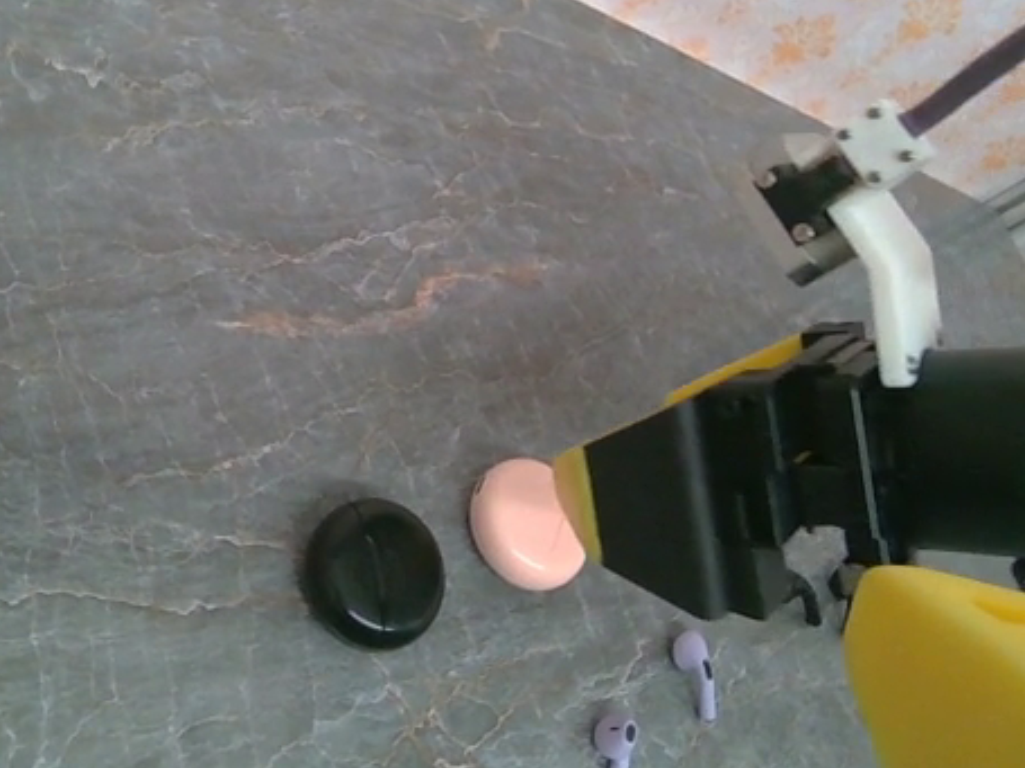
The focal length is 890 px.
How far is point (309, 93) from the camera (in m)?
0.41
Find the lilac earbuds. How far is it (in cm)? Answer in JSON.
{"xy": [694, 661], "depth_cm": 34.8}
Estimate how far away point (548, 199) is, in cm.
46.8
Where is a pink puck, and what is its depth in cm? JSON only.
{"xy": [521, 525], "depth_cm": 32.8}
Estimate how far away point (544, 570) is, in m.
0.32
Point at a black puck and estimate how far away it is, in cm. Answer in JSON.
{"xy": [375, 573], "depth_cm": 28.6}
